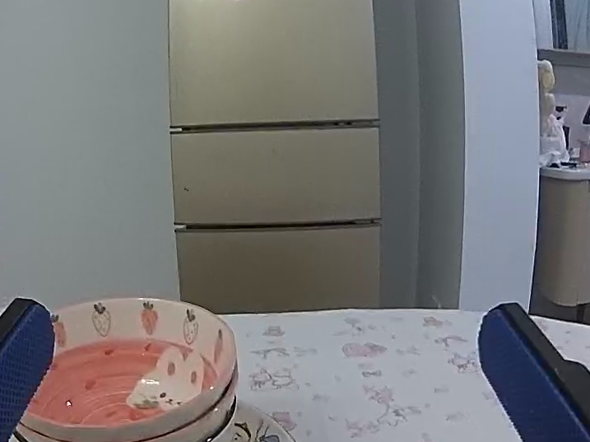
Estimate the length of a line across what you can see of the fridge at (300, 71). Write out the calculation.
True size ≈ 50.8 cm
Edge pixels: (170, 76), (374, 69)
Apparent size = √((374 − 170)² + (76 − 69)²) = 204 px
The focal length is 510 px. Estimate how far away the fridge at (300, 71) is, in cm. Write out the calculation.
Distance from the camera = focal length × true size / apparent size = 510 × 50.8 / 204 = 127.0 cm
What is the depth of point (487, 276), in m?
1.312
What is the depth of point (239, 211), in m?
1.248
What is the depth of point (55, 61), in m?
1.753
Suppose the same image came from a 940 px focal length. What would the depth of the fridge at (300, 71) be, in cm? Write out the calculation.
Distance from the camera = focal length × true size / apparent size = 940 × 50.8 / 204 = 234.1 cm
